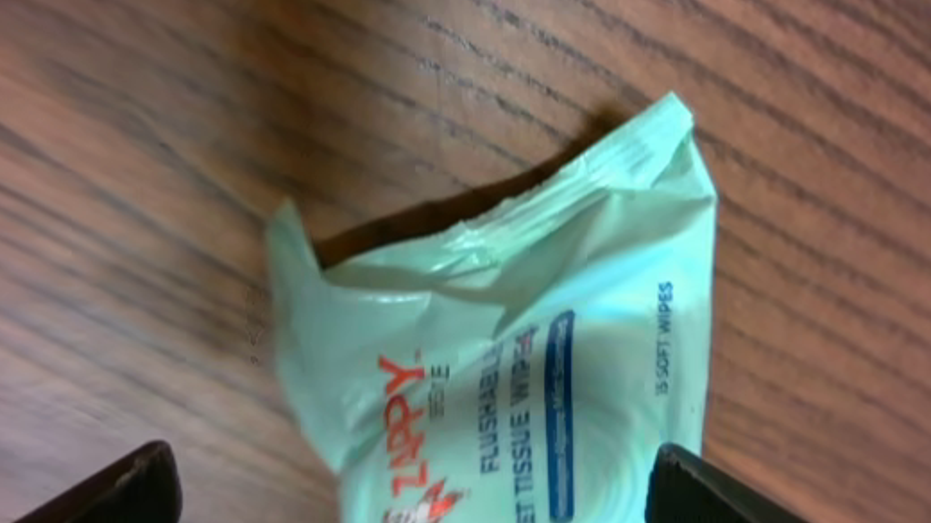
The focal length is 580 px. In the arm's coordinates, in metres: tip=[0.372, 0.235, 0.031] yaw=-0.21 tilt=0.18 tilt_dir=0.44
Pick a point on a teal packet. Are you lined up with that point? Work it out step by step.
Teal packet: pixel (493, 348)
Going straight down, the gripper lands at: (391, 391)
Gap right in the image ~ 0.021 m
Gap up in the image ~ 0.008 m
Image right, in the arm's axes = (cos(yaw), sin(yaw)) = (cos(-0.21), sin(-0.21)) = (0.978, -0.208)
Image up, in the arm's axes = (-sin(yaw), cos(yaw)) = (0.208, 0.978)
Move = gap right * image right + gap up * image up = 0.021 * (0.978, -0.208) + 0.008 * (0.208, 0.978) = (0.022, 0.003) m
Target = tip + move = (0.372, 0.235) + (0.022, 0.003) = (0.394, 0.238) m
Distance to move = sqrt(0.022**2 + 0.003**2) = 0.022 m
Lined up (within 0.02 m)? 0.022 >= 0.02, so no
